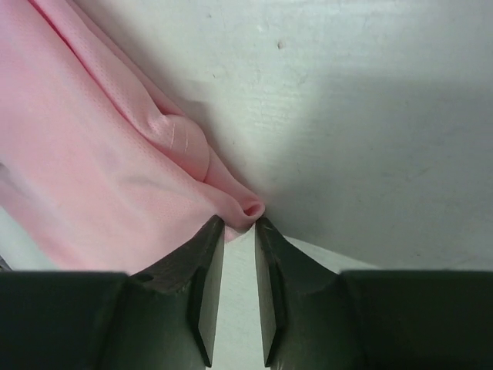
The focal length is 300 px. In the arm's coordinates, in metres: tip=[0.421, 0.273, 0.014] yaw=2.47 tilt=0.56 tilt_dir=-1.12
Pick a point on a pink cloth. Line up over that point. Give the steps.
Pink cloth: pixel (112, 179)
Going straight down, the gripper lands at: (238, 222)
Offset right in the image ≈ -0.072 m
Offset up in the image ≈ 0.008 m
Image right, in the arm's axes = (cos(yaw), sin(yaw)) = (cos(2.47), sin(2.47)) = (-0.783, 0.622)
Image up, in the arm's axes = (-sin(yaw), cos(yaw)) = (-0.622, -0.783)
Move = offset right * image right + offset up * image up = -0.072 * (-0.783, 0.622) + 0.008 * (-0.622, -0.783) = (0.051, -0.051) m
Goal = tip + move = (0.421, 0.273) + (0.051, -0.051) = (0.472, 0.222) m
Distance to move = sqrt(0.051^2 + (-0.051)^2) = 0.072 m
Lined up before the move (within 0.02 m)? 0.072 >= 0.02, so no
